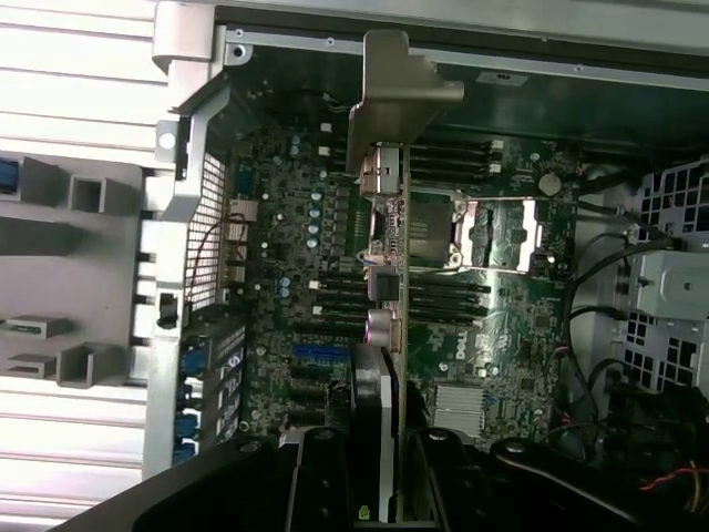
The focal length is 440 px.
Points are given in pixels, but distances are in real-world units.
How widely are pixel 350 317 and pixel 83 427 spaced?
276mm

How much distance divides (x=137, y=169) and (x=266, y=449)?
373 mm

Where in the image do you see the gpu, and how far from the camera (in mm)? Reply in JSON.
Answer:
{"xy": [390, 288], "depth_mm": 146}

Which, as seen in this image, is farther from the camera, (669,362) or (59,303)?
(59,303)

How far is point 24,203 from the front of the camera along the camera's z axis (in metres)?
0.367

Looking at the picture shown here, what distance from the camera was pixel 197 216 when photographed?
0.939 ft

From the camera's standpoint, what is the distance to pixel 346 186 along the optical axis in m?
0.385

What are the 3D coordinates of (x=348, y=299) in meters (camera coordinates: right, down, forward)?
(-0.005, 0.025, 0.387)

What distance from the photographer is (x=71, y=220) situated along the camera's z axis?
1.304 ft

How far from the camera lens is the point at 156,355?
0.240 meters

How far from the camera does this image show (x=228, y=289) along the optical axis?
0.368 meters

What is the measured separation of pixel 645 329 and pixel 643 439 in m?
0.099

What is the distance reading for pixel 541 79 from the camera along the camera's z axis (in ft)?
0.824

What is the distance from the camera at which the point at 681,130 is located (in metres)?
0.322

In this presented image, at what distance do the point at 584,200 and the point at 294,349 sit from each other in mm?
299

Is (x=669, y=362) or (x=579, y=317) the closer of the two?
(x=669, y=362)

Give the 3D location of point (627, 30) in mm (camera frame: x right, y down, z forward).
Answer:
(249, -219, 392)

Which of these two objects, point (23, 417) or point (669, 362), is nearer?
point (669, 362)
